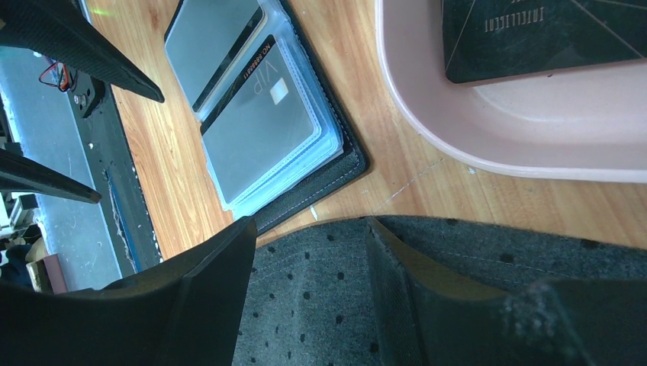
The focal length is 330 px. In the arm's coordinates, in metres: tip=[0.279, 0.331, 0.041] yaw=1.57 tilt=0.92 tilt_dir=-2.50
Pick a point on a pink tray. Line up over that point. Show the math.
Pink tray: at (538, 126)
Where the gripper would land: (335, 214)
Offset right in the image ≈ 0.083 m
Offset up in the image ≈ 0.045 m
Image right, in the arm's axes = (cos(yaw), sin(yaw)) = (cos(1.57), sin(1.57)) = (0.001, 1.000)
Image up, in the arm's axes = (-sin(yaw), cos(yaw)) = (-1.000, 0.001)
Move = offset right × image right + offset up × image up = 0.083 × (0.001, 1.000) + 0.045 × (-1.000, 0.001) = (-0.045, 0.083) m
Goal = tip + move = (0.279, 0.331) + (-0.045, 0.083) = (0.234, 0.414) m
Distance to move = √((-0.045)² + 0.083²) = 0.094 m
Lined up already (within 0.02 m)? 0.094 ≥ 0.02, so no
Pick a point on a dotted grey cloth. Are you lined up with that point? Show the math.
Dotted grey cloth: at (308, 318)
Where the gripper would land: (335, 214)
Offset right in the image ≈ -0.014 m
Offset up in the image ≈ -0.061 m
Image right, in the arm's axes = (cos(yaw), sin(yaw)) = (cos(1.57), sin(1.57)) = (0.001, 1.000)
Image up, in the arm's axes = (-sin(yaw), cos(yaw)) = (-1.000, 0.001)
Move = offset right × image right + offset up × image up = -0.014 × (0.001, 1.000) + (-0.061) × (-1.000, 0.001) = (0.061, -0.014) m
Goal = tip + move = (0.279, 0.331) + (0.061, -0.014) = (0.340, 0.317) m
Distance to move = √(0.061² + (-0.014)²) = 0.063 m
Lined up (within 0.02 m)? 0.063 ≥ 0.02, so no
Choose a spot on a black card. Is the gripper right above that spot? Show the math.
Black card: at (508, 37)
Where the gripper would land: (335, 214)
Offset right in the image ≈ 0.074 m
Offset up in the image ≈ 0.070 m
Image right, in the arm's axes = (cos(yaw), sin(yaw)) = (cos(1.57), sin(1.57)) = (0.001, 1.000)
Image up, in the arm's axes = (-sin(yaw), cos(yaw)) = (-1.000, 0.001)
Move = offset right × image right + offset up × image up = 0.074 × (0.001, 1.000) + 0.070 × (-1.000, 0.001) = (-0.070, 0.074) m
Goal = tip + move = (0.279, 0.331) + (-0.070, 0.074) = (0.209, 0.405) m
Distance to move = √((-0.070)² + 0.074²) = 0.102 m
Lined up (within 0.02 m)? 0.102 ≥ 0.02, so no
